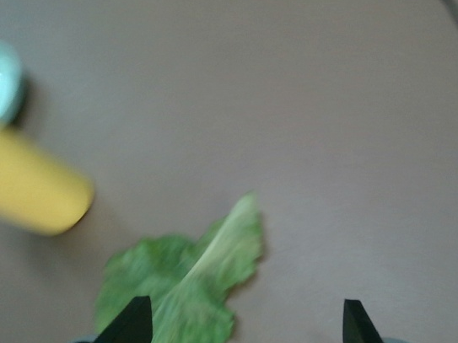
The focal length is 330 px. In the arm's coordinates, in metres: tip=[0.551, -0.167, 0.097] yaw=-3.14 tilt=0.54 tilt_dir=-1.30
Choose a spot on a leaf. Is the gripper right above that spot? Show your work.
Leaf: at (188, 276)
Going straight down, the gripper lands at: (278, 313)
Offset right in the picture ≈ -0.068 m
Offset up in the picture ≈ 0.028 m
Picture right, in the arm's axes = (cos(yaw), sin(yaw)) = (cos(-3.14), sin(-3.14)) = (-1.000, -0.002)
Picture up, in the arm's axes = (-sin(yaw), cos(yaw)) = (0.002, -1.000)
Move = offset right × picture right + offset up × picture up = -0.068 × (-1.000, -0.002) + 0.028 × (0.002, -1.000) = (0.068, -0.028) m
Target = tip + move = (0.551, -0.167) + (0.068, -0.028) = (0.619, -0.195) m
Length of the move = √(0.068² + (-0.028)²) = 0.074 m
Lined up (within 0.02 m)? 0.074 ≥ 0.02, so no
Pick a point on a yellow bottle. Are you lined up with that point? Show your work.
Yellow bottle: at (45, 196)
Going straight down, the gripper lands at: (278, 313)
Offset right in the picture ≈ -0.193 m
Offset up in the picture ≈ 0.094 m
Picture right, in the arm's axes = (cos(yaw), sin(yaw)) = (cos(-3.14), sin(-3.14)) = (-1.000, -0.002)
Picture up, in the arm's axes = (-sin(yaw), cos(yaw)) = (0.002, -1.000)
Move = offset right × picture right + offset up × picture up = -0.193 × (-1.000, -0.002) + 0.094 × (0.002, -1.000) = (0.193, -0.094) m
Target = tip + move = (0.551, -0.167) + (0.193, -0.094) = (0.744, -0.261) m
Length of the move = √(0.193² + (-0.094)²) = 0.215 m
Lined up (within 0.02 m)? 0.215 ≥ 0.02, so no
